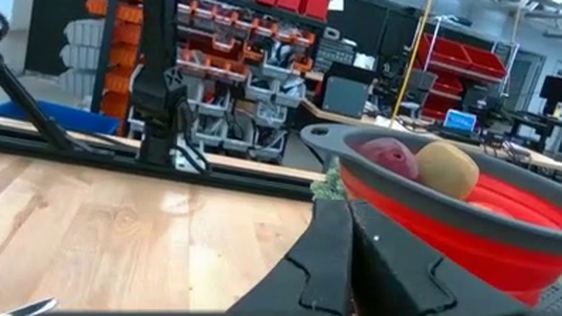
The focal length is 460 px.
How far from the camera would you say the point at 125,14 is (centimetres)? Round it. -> About 271 centimetres from the camera.
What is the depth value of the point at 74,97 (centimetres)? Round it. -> That's 292 centimetres.
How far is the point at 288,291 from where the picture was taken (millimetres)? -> It's 63 millimetres away.
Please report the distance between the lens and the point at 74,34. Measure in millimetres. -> 2771 millimetres from the camera.
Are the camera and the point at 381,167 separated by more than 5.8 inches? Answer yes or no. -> yes
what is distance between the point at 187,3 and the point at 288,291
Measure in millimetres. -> roughly 2426 millimetres
